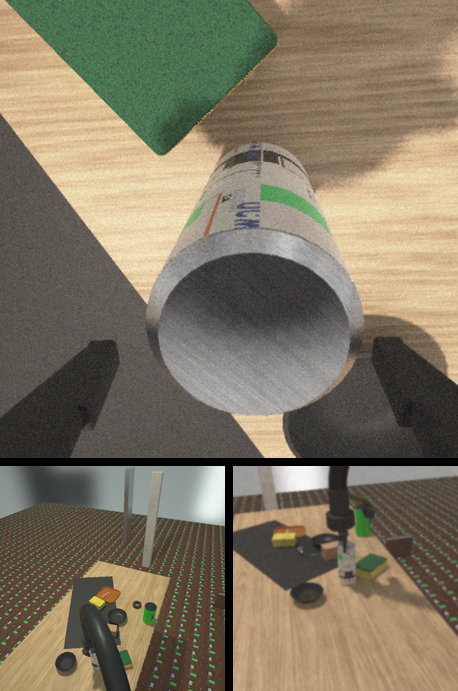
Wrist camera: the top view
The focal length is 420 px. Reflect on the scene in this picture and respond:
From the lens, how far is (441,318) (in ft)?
0.789

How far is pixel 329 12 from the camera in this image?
0.190 metres

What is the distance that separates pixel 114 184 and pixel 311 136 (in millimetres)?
108

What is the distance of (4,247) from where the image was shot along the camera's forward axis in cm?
24.6

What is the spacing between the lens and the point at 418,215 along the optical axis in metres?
0.220

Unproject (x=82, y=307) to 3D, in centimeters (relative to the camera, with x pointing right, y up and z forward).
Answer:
(-8.9, -4.8, 25.6)

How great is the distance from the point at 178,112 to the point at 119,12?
0.044 metres

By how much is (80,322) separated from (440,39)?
9.83 inches

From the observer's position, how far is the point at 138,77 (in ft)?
0.570

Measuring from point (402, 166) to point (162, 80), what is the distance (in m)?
0.127

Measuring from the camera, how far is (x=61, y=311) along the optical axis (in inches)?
10.19

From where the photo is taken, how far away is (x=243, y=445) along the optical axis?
286 mm

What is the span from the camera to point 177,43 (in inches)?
6.62

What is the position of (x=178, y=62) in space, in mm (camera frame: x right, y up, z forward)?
(-21, 68, 171)

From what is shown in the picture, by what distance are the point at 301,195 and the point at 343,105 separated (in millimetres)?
96

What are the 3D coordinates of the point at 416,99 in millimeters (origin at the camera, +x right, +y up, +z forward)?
(92, 63, 200)

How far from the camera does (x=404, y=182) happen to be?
0.704 ft

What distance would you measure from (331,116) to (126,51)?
0.329 ft
